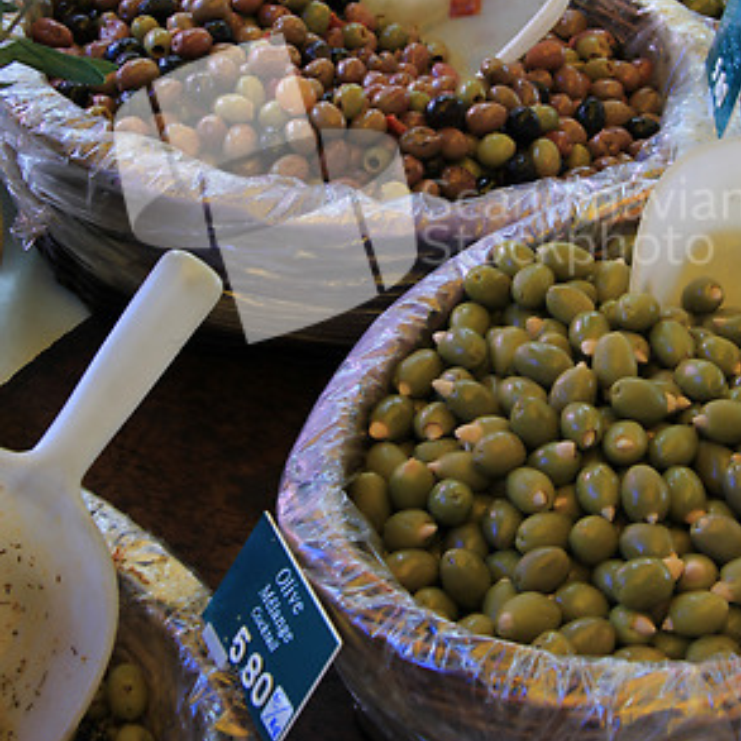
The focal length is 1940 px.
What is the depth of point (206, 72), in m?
1.06
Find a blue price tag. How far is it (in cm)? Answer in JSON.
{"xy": [269, 630], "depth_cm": 80.9}
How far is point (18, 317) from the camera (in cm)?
107.1
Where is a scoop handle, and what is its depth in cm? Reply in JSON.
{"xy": [130, 362], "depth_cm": 84.4}
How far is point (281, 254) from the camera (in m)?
0.99
